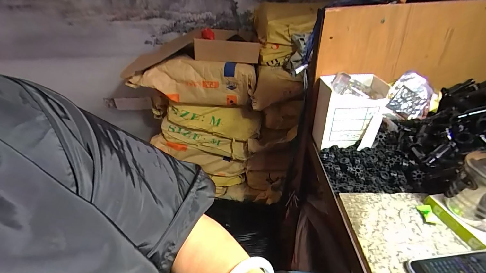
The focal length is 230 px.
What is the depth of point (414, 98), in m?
0.491
